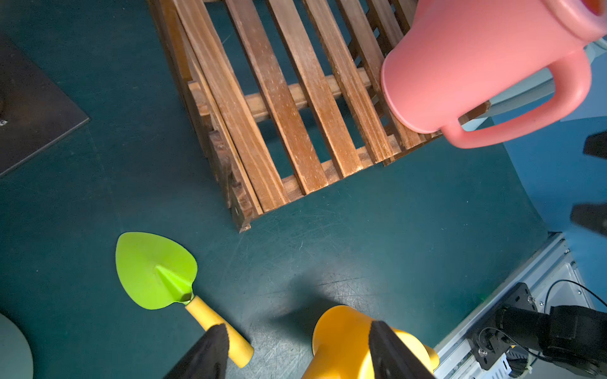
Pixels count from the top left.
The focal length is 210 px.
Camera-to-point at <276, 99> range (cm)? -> 18.1
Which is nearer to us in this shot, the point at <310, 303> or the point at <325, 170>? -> point at <325, 170>
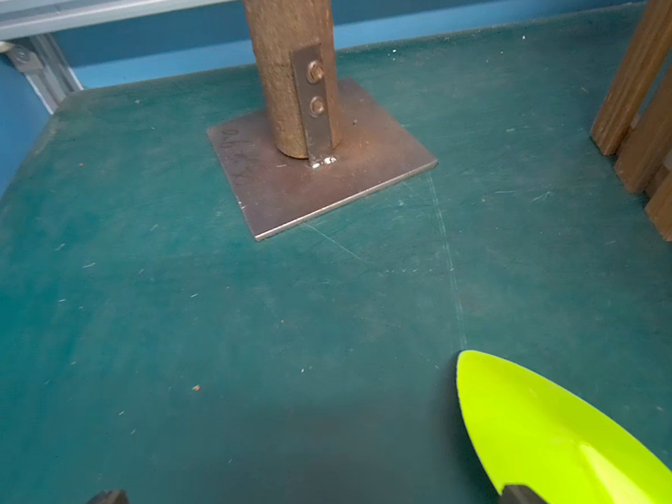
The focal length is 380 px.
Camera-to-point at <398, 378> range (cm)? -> 18.6
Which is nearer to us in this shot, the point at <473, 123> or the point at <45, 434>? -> point at <45, 434>
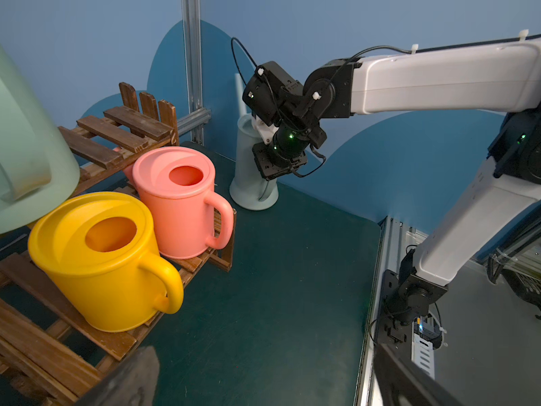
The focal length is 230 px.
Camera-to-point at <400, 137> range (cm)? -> 56.9
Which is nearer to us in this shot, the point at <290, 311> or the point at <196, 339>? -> point at <196, 339>
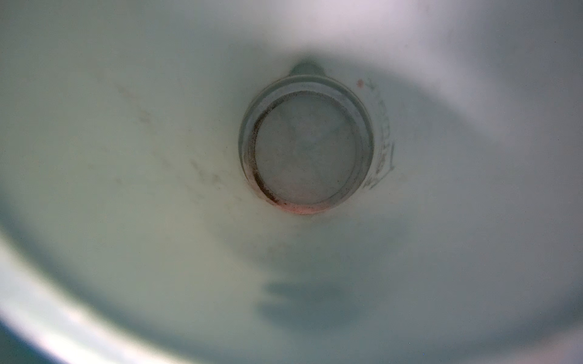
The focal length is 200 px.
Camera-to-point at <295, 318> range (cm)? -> 6.2
